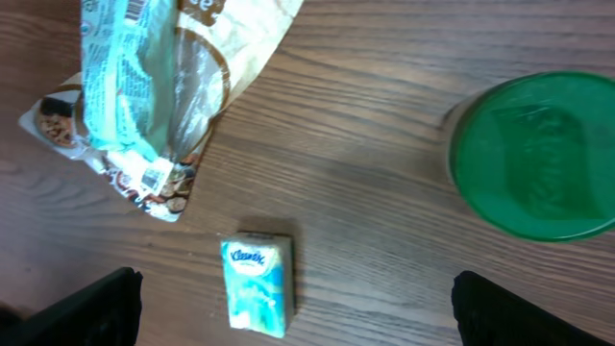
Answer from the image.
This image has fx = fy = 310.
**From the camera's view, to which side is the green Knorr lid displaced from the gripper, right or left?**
Right.

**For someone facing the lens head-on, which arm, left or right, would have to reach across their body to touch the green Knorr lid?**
Right.

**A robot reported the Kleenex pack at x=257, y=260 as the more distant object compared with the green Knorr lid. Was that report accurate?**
Yes.

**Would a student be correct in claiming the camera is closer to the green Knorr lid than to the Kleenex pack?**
Yes.

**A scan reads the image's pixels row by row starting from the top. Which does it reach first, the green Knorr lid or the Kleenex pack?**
The green Knorr lid.

